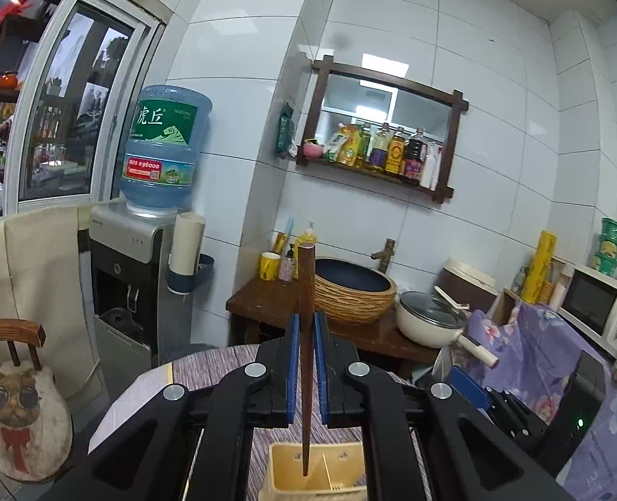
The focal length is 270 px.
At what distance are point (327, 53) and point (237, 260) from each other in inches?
42.88

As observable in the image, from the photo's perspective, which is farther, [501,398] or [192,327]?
[192,327]

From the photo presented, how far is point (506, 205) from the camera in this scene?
42.26 inches

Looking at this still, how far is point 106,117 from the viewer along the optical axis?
62.9 centimetres

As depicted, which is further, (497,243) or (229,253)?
(497,243)

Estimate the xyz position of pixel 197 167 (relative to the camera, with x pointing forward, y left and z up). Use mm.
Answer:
(861, 396, 296)

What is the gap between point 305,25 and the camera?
2.589 feet

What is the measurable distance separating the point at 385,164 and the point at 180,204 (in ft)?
2.712

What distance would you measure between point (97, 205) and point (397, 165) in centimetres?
117.1

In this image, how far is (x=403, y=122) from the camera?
3.553 ft

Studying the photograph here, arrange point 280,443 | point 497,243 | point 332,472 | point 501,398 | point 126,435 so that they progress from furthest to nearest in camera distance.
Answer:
point 497,243 → point 332,472 → point 280,443 → point 501,398 → point 126,435

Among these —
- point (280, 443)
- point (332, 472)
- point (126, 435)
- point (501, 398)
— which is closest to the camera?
point (126, 435)

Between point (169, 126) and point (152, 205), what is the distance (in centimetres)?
24.9

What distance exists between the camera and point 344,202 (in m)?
1.207

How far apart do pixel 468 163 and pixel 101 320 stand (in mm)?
1712

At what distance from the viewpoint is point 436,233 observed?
3.831 feet

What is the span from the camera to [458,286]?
0.972 m

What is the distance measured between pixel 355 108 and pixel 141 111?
36.15 inches

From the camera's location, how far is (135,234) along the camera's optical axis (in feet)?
2.060

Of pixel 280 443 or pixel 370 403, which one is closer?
pixel 370 403

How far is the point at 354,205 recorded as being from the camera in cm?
120.2

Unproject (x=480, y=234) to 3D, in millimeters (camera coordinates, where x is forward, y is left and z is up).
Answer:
(1131, -864, 78)

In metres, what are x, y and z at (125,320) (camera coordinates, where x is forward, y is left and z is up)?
(0.790, 0.678, -0.260)
